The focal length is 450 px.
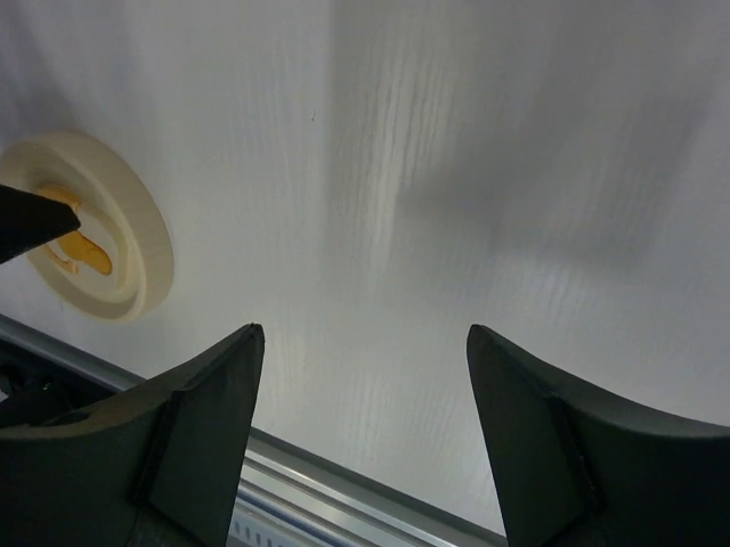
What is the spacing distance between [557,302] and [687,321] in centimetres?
4.4

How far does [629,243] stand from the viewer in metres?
0.16

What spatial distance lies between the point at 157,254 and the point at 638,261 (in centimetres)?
23.3

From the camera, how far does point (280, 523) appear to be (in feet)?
1.11

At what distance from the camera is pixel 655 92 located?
13.4cm

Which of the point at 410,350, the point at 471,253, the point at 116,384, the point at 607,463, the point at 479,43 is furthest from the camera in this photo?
the point at 116,384

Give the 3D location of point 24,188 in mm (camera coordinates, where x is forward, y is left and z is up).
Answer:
(253, 198, 52)

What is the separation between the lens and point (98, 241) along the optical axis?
0.819 ft

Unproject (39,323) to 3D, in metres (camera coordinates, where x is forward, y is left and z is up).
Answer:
(0.356, 0.266, -0.036)

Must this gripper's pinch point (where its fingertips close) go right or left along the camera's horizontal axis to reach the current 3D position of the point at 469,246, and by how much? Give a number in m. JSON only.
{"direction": "right", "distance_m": 0.042}

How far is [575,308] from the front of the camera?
174mm

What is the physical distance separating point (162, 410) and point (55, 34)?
229 millimetres

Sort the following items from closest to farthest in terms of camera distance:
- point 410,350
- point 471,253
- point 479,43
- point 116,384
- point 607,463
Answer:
point 607,463
point 479,43
point 471,253
point 410,350
point 116,384

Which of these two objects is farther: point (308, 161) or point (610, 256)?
point (308, 161)

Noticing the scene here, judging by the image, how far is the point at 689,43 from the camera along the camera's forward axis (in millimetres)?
126

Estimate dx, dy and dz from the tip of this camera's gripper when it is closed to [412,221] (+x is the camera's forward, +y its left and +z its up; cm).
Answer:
(3.6, -1.9, 4.3)

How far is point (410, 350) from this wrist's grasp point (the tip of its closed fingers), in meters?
0.07

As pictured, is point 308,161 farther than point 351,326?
No

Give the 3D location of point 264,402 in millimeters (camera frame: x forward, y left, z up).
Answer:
(283, 67, -79)

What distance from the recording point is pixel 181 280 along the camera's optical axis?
0.26 m

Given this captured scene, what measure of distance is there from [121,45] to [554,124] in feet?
0.63

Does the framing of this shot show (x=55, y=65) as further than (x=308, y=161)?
Yes

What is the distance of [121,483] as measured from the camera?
0.216 ft

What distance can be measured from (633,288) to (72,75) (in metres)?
0.28

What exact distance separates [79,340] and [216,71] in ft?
0.85

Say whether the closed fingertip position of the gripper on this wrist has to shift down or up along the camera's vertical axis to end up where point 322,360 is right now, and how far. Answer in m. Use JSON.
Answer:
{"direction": "down", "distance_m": 0.026}

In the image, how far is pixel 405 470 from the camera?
0.849ft
